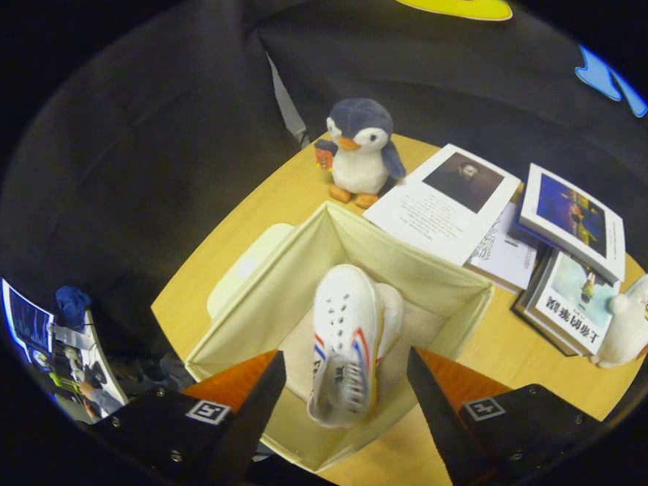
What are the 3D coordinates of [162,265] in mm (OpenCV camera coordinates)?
(-707, 95, 880)

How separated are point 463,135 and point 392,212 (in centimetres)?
40.1

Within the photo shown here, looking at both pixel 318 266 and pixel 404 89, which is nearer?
pixel 318 266

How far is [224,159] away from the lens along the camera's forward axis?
0.858 m

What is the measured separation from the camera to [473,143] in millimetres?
505

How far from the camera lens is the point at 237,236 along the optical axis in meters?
0.570

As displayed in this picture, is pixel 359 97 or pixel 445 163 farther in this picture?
pixel 359 97

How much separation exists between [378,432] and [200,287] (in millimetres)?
524

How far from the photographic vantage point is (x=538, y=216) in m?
0.259

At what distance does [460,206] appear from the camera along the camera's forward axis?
1.143ft

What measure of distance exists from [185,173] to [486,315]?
3.332 ft

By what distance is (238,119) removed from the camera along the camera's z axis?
789 mm

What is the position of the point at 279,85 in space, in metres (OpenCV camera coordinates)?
(-0.210, -0.777, 0.816)

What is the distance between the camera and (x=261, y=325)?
0.285m

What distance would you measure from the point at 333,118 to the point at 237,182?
730 millimetres

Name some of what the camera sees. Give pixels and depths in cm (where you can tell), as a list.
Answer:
- white striped canvas shoe (345, 339)
- open cream fabric storage box (435, 275): 21.7 cm

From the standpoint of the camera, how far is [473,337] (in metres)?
0.292

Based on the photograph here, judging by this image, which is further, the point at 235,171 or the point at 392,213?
the point at 235,171
